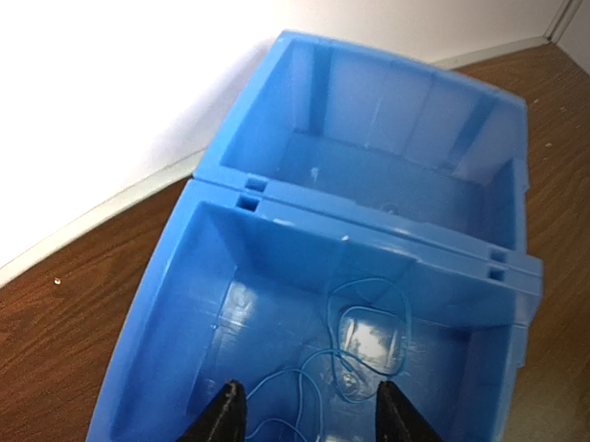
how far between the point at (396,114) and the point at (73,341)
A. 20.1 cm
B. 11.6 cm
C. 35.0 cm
C. 35.0 cm
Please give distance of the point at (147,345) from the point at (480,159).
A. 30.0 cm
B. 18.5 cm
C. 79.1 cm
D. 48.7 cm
A. 30.0 cm
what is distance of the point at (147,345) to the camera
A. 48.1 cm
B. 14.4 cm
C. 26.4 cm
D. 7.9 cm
B. 14.4 cm
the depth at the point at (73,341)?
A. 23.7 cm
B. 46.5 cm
A. 23.7 cm
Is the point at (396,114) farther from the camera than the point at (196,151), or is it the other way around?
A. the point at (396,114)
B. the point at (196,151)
B. the point at (196,151)
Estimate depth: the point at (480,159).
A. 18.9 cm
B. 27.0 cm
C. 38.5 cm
B. 27.0 cm
